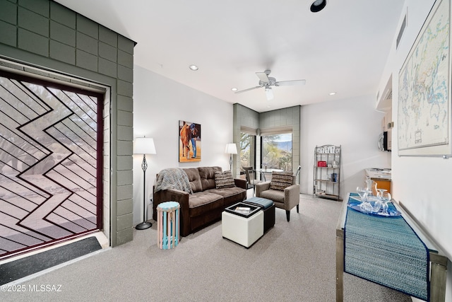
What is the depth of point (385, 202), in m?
1.626
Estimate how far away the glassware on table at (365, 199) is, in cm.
158.5
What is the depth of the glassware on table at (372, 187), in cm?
180.9
